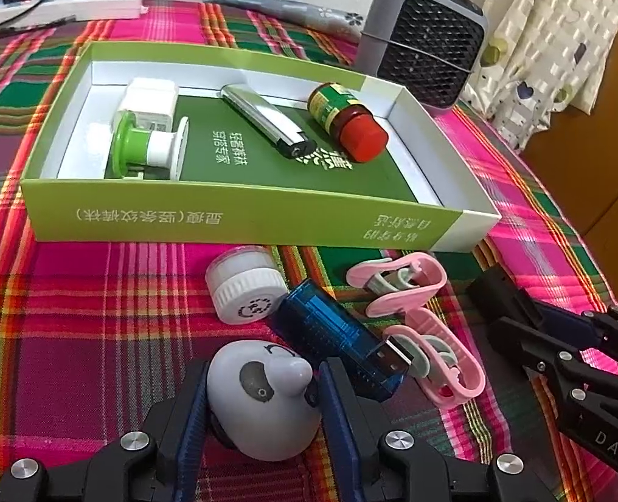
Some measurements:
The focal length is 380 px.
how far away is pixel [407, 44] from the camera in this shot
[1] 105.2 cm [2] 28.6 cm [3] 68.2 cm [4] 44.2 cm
2
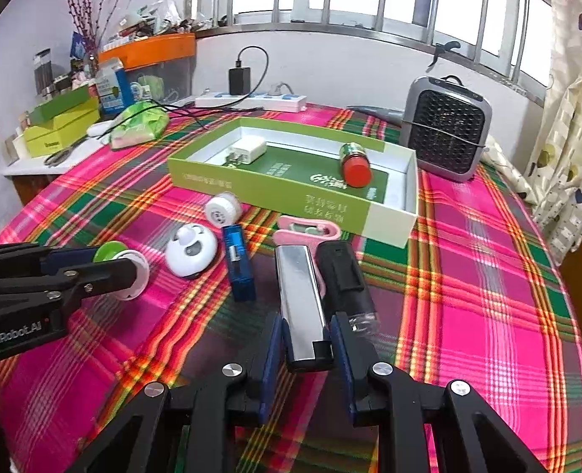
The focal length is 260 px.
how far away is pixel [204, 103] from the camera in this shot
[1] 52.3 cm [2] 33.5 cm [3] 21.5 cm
1
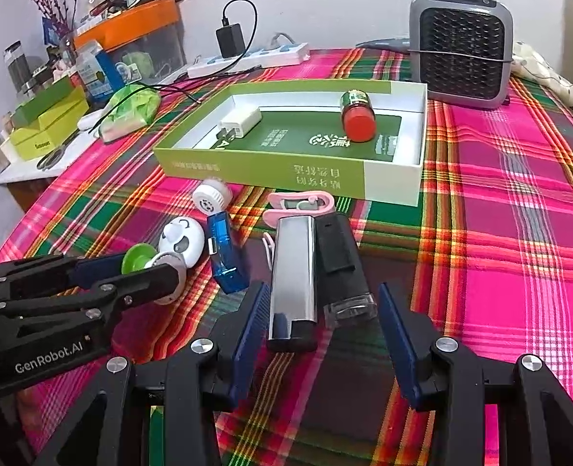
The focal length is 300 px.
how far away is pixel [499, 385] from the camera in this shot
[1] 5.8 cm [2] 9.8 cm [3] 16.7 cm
1
